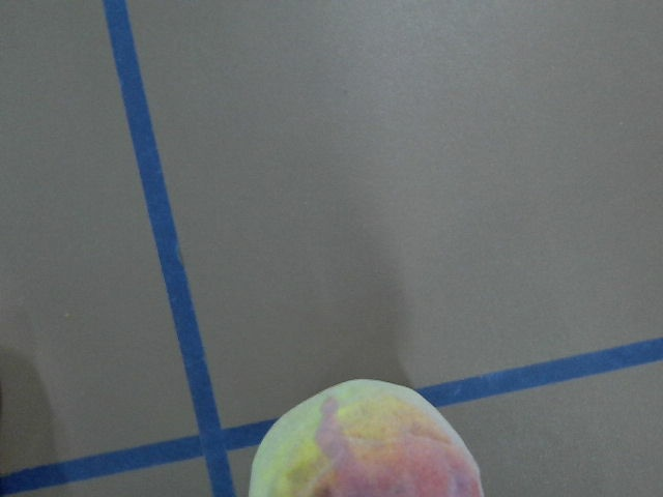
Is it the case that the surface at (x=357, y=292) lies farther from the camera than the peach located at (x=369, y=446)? yes
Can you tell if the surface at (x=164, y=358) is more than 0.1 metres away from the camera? yes
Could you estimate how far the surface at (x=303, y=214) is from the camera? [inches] approx. 8.3 inches
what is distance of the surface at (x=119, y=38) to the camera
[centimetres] approx. 21.1 centimetres
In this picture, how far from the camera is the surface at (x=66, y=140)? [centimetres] approx. 21.2 centimetres
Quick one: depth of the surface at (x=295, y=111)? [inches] approx. 8.3 inches
